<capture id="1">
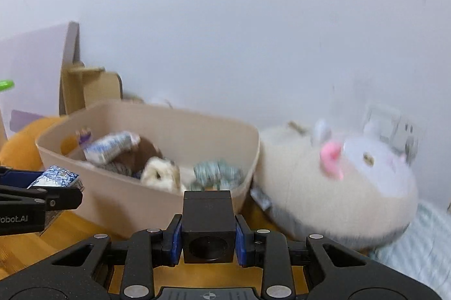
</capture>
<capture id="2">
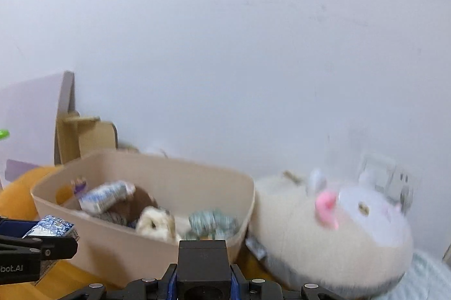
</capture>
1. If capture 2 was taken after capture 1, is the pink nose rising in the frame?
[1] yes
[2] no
[2]
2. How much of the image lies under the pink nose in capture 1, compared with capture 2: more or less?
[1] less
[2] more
[2]
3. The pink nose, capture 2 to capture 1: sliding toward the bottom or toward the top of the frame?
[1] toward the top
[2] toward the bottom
[1]
